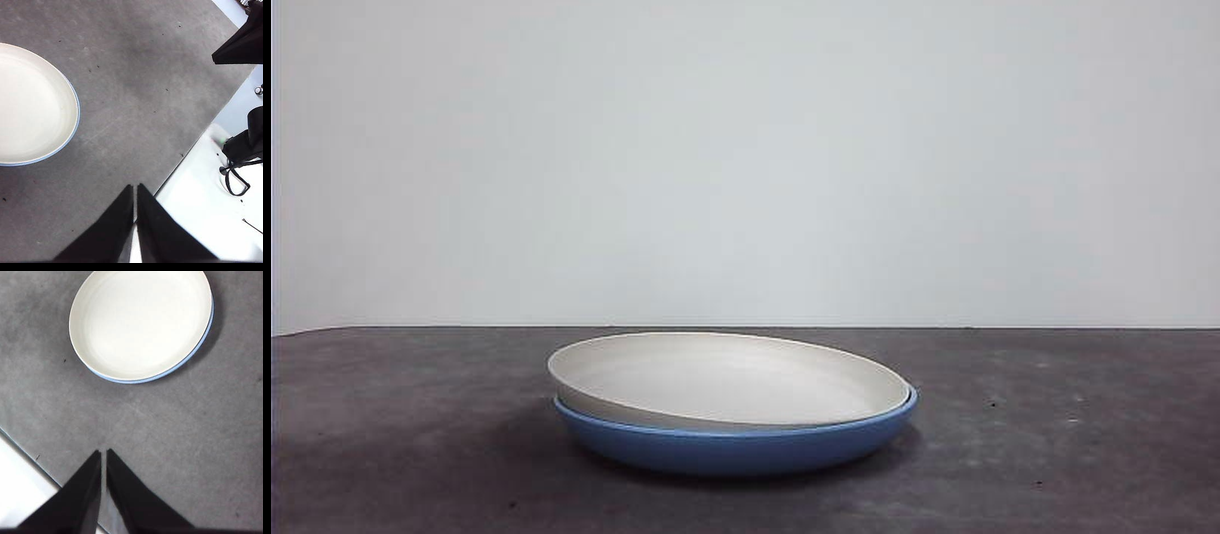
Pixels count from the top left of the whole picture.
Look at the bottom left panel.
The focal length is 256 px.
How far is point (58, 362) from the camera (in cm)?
42.8
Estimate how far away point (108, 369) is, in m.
0.37
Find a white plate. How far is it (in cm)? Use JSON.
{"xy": [140, 318], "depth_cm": 38.7}
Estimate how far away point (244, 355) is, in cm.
32.0
